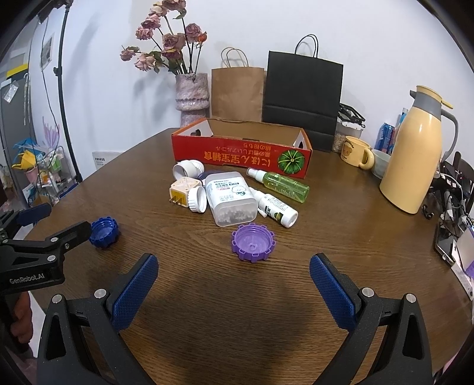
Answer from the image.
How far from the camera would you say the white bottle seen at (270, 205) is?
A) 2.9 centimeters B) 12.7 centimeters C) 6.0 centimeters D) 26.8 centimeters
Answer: D
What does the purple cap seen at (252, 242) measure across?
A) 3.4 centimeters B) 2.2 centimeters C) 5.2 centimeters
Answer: C
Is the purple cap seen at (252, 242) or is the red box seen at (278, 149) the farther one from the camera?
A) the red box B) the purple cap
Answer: A
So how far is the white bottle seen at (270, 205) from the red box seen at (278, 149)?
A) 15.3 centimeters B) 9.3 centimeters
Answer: A
